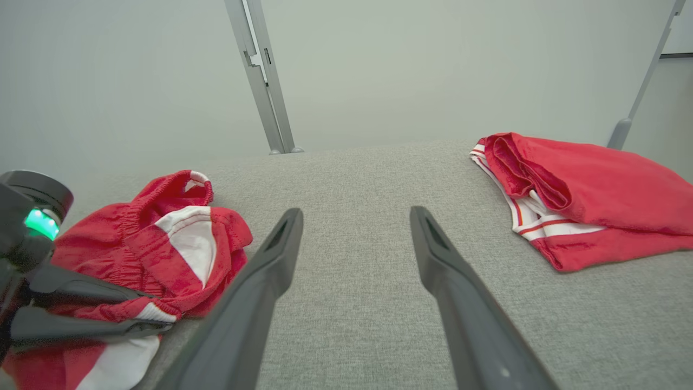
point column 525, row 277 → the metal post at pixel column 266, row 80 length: 69.2 cm
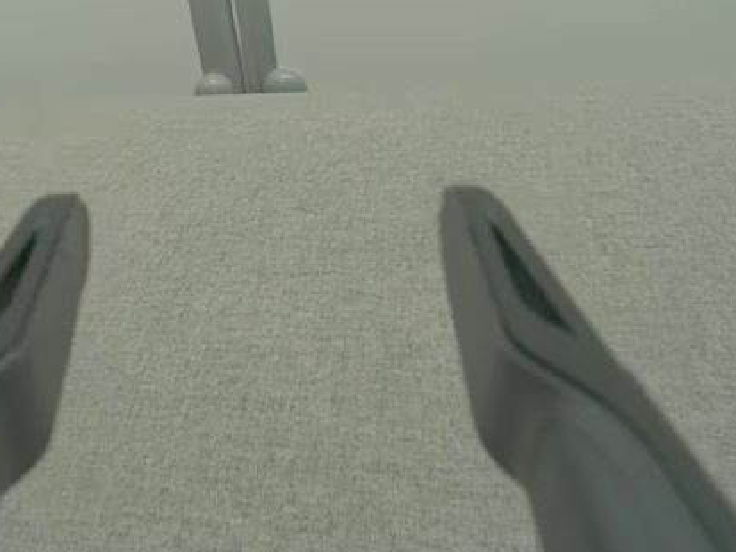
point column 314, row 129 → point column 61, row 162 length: 12.7 cm
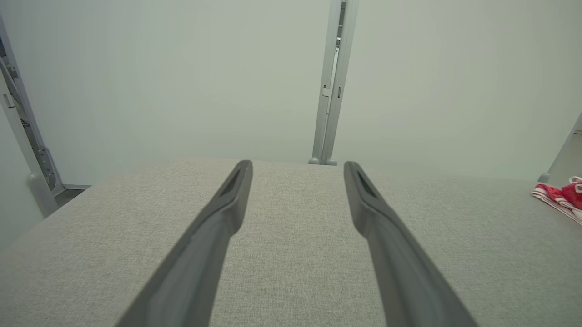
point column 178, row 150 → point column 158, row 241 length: 60.5 cm
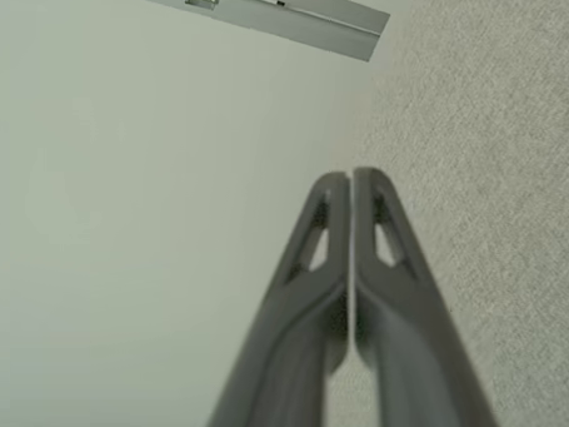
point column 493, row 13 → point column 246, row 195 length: 72.1 cm
